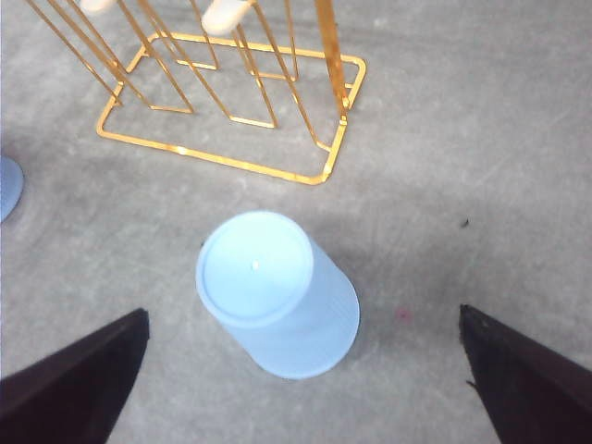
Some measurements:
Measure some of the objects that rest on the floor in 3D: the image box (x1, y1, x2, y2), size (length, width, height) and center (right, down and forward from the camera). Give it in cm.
- light blue cylinder: [196, 211, 360, 379]; [6.8, 6.5, 11.1]; [0.0, 4.6, 23.7] cm

